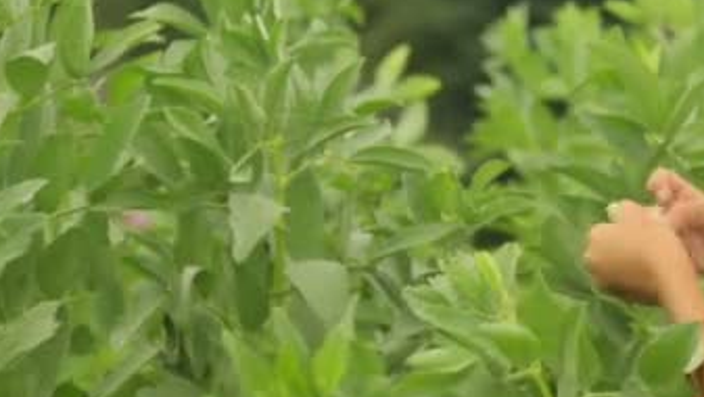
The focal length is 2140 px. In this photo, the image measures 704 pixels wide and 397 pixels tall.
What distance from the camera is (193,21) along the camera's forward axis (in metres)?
2.10

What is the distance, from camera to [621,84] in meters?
2.55

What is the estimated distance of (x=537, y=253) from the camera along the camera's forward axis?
2.08 meters

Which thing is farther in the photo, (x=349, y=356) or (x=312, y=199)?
(x=312, y=199)

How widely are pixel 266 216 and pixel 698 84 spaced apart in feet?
1.83

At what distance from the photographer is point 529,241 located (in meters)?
2.52

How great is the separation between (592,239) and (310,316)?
0.89 feet

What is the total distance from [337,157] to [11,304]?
349 millimetres

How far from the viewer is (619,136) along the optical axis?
2198mm

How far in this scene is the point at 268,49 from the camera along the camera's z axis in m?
1.98

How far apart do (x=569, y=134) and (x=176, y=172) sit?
1130 millimetres

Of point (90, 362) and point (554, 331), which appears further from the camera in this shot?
point (90, 362)

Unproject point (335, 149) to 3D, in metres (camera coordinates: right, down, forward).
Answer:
(-0.02, -0.05, 2.05)

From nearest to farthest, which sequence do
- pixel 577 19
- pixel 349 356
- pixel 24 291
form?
pixel 349 356 < pixel 24 291 < pixel 577 19

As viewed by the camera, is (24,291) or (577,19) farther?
(577,19)

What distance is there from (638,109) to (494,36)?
1790mm

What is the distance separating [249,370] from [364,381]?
0.08m

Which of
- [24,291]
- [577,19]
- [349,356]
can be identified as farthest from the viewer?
[577,19]

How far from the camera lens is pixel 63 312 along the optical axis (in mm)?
1898

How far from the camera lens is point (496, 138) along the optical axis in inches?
133

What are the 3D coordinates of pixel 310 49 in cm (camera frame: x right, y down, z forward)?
(-4, -15, 214)

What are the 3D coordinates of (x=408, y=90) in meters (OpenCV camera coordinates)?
(0.08, -0.15, 2.90)

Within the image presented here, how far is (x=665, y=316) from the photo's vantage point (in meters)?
2.02
